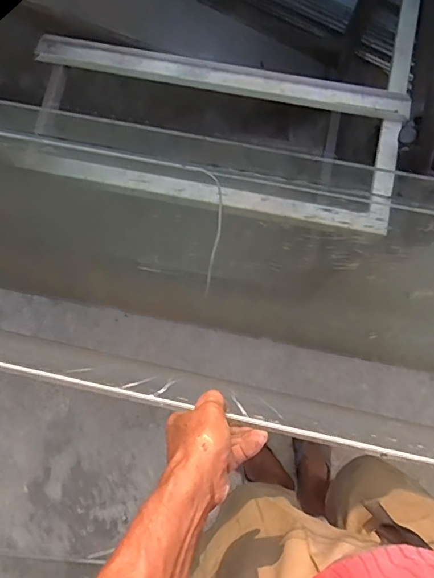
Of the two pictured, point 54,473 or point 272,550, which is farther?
point 54,473

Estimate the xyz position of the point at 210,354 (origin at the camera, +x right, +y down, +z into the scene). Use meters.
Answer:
(-0.019, 0.185, 1.290)

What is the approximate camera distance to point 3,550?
46.29 inches

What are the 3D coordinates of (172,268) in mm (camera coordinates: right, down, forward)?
(-115, -53, 1178)

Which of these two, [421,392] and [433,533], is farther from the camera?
[421,392]

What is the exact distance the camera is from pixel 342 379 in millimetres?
1278

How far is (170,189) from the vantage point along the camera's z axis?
676 mm

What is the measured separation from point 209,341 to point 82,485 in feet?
1.684

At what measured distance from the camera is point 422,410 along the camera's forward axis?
1267 mm

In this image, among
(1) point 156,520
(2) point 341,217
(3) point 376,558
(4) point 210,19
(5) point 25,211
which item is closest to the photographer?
(1) point 156,520

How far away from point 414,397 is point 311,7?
1.205 m

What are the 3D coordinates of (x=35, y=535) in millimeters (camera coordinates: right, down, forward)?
(-477, 647, 1189)

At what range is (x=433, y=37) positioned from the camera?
1.965 feet

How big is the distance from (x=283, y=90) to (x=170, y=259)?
540 mm

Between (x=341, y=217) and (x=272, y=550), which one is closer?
(x=272, y=550)

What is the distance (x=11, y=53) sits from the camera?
1369 millimetres

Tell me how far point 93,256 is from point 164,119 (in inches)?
21.06

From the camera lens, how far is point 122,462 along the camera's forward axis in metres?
1.210

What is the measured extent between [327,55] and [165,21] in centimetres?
83.8

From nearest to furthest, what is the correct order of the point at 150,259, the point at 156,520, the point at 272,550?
the point at 156,520 < the point at 272,550 < the point at 150,259

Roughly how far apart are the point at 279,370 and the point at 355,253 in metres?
0.619

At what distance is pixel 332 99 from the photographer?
70.7 cm

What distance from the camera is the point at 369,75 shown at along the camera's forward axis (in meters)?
1.480
